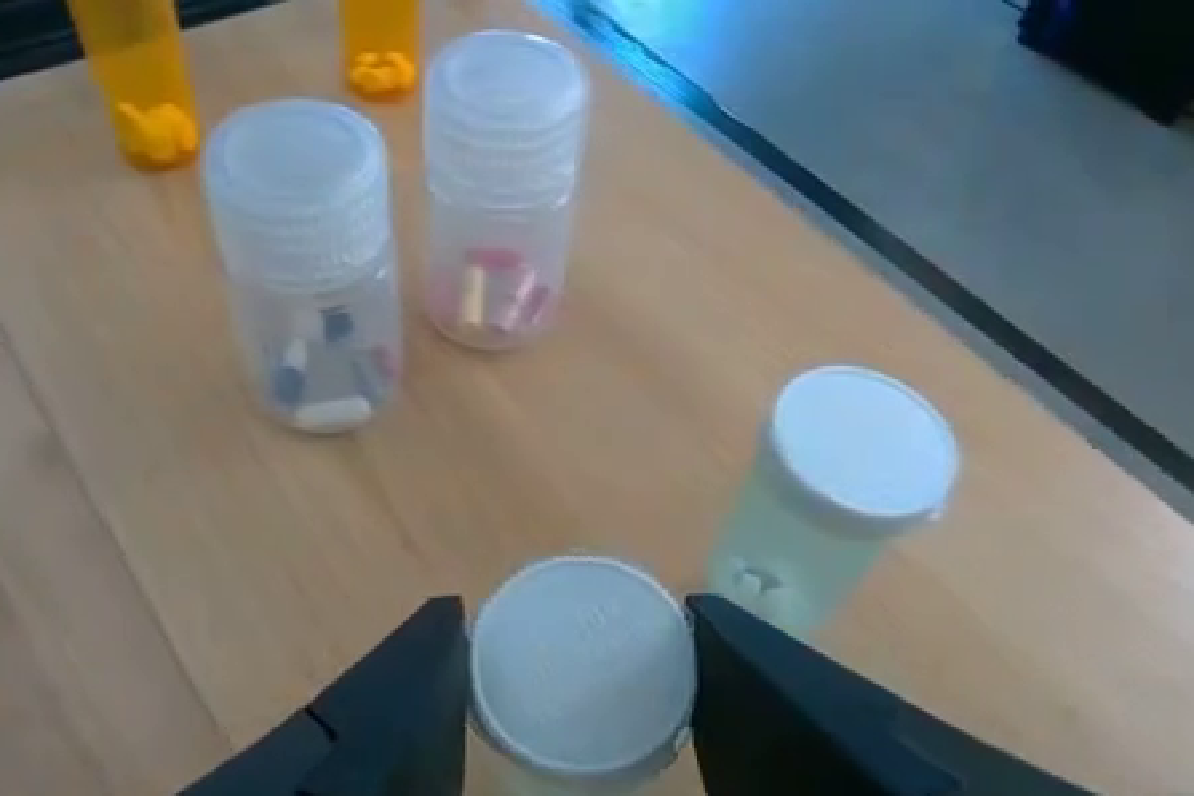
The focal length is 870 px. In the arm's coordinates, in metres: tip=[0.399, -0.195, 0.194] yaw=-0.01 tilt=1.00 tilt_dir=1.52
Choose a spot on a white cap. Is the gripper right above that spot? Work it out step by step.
White cap: at (583, 642)
Spot straight below the gripper: (590, 629)
Offset right in the picture ≈ -0.002 m
Offset up in the picture ≈ -0.006 m
Picture right, in the arm's axes = (cos(yaw), sin(yaw)) = (cos(-0.01), sin(-0.01)) = (1.000, -0.010)
Picture up, in the arm's axes = (-sin(yaw), cos(yaw)) = (0.010, 1.000)
Move = offset right × picture right + offset up × picture up = -0.002 × (1.000, -0.010) + (-0.006) × (0.010, 1.000) = (-0.002, -0.006) m
New position = tip + move = (0.399, -0.195) + (-0.002, -0.006) = (0.397, -0.201) m
Length of the move = √((-0.002)² + (-0.006)²) = 0.006 m
Lined up (within 0.02 m)? 0.006 < 0.02, so yes
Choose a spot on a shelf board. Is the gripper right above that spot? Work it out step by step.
Shelf board: at (65, 564)
Spot straight below the gripper: (590, 629)
Offset right in the picture ≈ -0.167 m
Offset up in the picture ≈ 0.118 m
Picture right, in the arm's axes = (cos(yaw), sin(yaw)) = (cos(-0.01), sin(-0.01)) = (1.000, -0.010)
Picture up, in the arm's axes = (-sin(yaw), cos(yaw)) = (0.010, 1.000)
Move = offset right × picture right + offset up × picture up = -0.167 × (1.000, -0.010) + 0.118 × (0.010, 1.000) = (-0.166, 0.120) m
New position = tip + move = (0.399, -0.195) + (-0.166, 0.120) = (0.233, -0.075) m
Length of the move = √((-0.166)² + 0.120²) = 0.205 m
Lined up (within 0.02 m)? 0.205 ≥ 0.02, so no
